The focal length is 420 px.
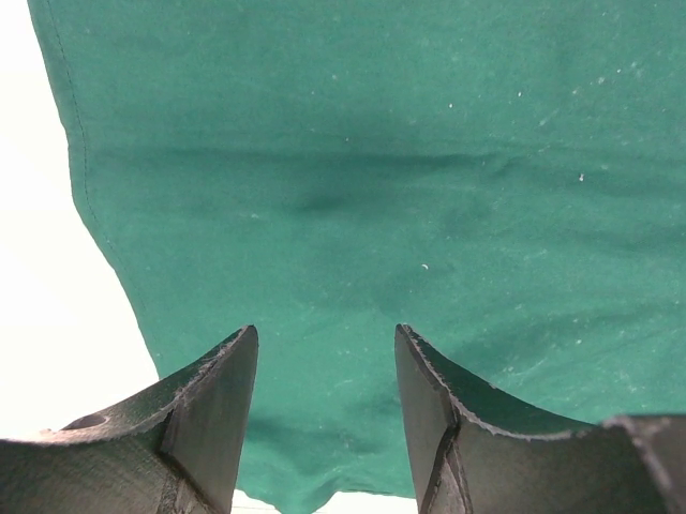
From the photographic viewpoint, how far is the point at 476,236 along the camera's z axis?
0.199 metres

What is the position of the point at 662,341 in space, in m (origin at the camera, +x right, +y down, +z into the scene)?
(0.175, 0.045, 0.231)

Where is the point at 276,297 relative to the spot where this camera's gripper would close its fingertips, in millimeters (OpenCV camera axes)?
(-32, -5, 78)

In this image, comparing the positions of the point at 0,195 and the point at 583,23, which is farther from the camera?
the point at 0,195

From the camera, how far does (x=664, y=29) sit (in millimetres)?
149

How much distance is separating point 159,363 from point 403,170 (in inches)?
7.71

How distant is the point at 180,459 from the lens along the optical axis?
7.6 centimetres

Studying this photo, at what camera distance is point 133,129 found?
17.9 centimetres

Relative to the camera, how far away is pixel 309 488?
294 millimetres

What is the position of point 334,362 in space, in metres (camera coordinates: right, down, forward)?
(-0.009, 0.062, 0.253)

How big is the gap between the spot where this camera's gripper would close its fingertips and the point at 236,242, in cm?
8.4

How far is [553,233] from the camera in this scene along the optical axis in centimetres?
19.6

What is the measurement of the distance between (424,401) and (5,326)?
0.276 metres

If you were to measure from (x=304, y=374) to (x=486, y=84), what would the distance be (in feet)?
0.619

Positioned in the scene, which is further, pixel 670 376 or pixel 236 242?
pixel 670 376

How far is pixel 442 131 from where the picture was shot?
0.173 m

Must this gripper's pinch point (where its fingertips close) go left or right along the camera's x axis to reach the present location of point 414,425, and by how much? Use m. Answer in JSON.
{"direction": "right", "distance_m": 0.025}

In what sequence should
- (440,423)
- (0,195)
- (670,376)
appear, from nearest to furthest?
(440,423)
(0,195)
(670,376)

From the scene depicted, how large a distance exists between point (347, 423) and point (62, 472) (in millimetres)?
252

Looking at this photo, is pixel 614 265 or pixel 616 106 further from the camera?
pixel 614 265

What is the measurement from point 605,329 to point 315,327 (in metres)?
0.160

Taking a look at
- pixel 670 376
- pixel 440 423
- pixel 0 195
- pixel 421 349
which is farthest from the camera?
pixel 670 376

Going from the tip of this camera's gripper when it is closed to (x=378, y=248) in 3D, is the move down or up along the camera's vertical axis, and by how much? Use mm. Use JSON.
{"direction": "up", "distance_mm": 30}

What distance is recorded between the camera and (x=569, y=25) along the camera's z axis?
0.150m

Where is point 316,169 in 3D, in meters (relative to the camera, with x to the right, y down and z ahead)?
(-0.015, -0.040, 0.185)

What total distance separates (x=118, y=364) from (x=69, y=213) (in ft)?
0.359

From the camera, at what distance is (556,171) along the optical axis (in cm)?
18.0
